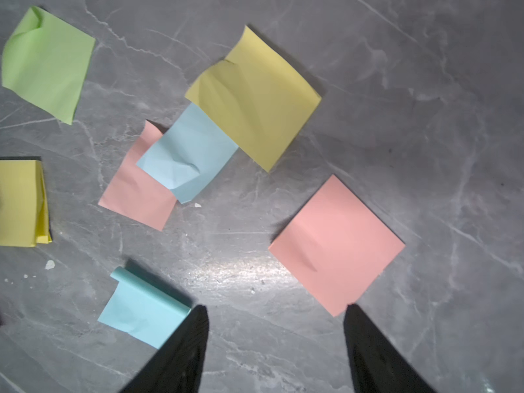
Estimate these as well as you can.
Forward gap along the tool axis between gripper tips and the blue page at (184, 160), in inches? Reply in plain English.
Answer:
The gripper's remaining advance to be level with the blue page at (184, 160) is 4.3 in.
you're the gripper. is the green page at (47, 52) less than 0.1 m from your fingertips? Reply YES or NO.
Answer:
NO
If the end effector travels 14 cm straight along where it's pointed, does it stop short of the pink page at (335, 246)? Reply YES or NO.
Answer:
NO
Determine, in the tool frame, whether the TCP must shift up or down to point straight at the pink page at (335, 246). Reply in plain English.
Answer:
In the gripper's frame, pointing straight at the pink page at (335, 246) requires the gripper to move down.
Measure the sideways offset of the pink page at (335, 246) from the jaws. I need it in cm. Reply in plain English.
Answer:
Measured sideways from the fingers, the position of the pink page at (335, 246) is 5.1 cm right.
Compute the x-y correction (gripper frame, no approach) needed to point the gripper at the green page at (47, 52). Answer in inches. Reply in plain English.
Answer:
To center the green page at (47, 52) on the tool axis, the gripper moves 7.9 in left and 4.1 in up.
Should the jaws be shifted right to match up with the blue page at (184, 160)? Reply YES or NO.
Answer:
NO
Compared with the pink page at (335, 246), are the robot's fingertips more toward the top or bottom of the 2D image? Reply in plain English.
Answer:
The robot's fingertips are closer to the bottom edge than the pink page at (335, 246).
